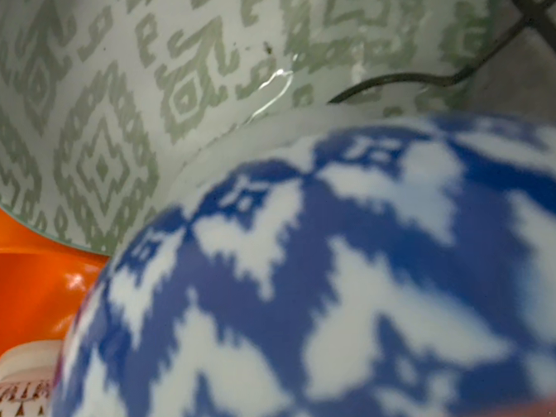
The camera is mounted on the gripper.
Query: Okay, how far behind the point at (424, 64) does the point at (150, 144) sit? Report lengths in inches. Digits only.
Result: 1.2
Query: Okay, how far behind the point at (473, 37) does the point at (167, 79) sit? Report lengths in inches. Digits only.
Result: 1.5
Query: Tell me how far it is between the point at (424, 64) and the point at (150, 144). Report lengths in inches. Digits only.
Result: 3.2
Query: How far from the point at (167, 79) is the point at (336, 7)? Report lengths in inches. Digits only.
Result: 2.1
